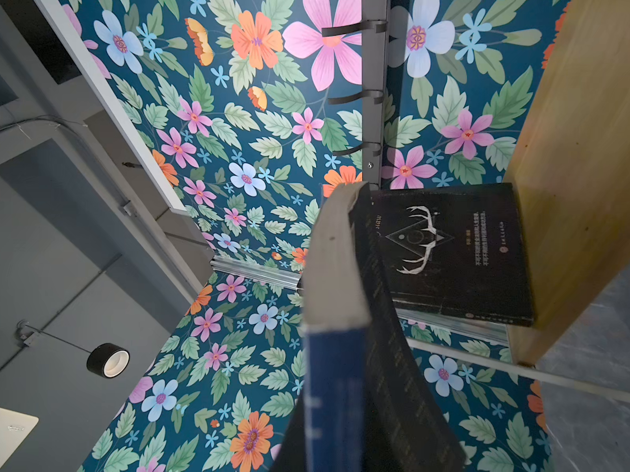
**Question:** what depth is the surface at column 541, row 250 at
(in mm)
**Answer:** The camera is 198 mm from the surface at column 541, row 250.

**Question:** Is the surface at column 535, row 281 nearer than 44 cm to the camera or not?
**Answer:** Yes.

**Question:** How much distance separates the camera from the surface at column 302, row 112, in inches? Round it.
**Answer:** 18 in.

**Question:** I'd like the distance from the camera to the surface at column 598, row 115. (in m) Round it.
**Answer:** Roughly 0.15 m from the viewpoint.

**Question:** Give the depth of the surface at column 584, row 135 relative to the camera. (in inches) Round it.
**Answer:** Its depth is about 6 in.

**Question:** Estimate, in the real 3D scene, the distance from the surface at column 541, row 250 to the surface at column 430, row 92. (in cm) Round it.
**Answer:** approx 27 cm

